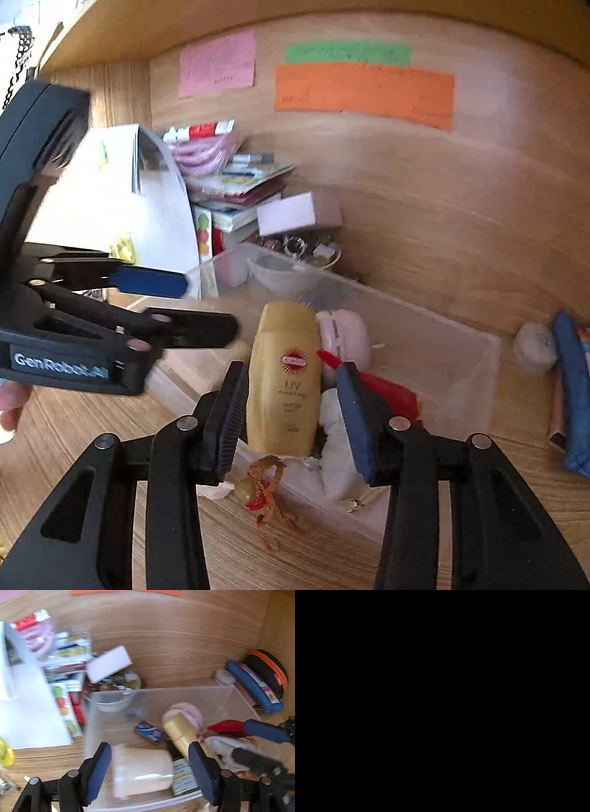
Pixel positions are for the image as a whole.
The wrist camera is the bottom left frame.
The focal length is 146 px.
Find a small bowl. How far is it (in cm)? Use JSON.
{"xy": [112, 698], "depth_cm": 22.0}
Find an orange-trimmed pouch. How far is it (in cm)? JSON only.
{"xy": [269, 670], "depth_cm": 29.0}
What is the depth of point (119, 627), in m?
0.241
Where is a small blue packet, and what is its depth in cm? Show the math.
Position in the image: (150, 734)
Edge pixels: (137, 724), (162, 739)
Size in pixels = sqrt((162 - 137)**2 + (739 - 724)**2) = 29 px
Actual size ~ 5.1 cm
Distance = focal length * actual size / size in pixels = 146 * 5.1 / 29 = 25.7 cm
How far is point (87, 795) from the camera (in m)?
0.063
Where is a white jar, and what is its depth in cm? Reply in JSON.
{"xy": [142, 772], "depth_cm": 14.3}
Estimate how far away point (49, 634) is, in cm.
14.1
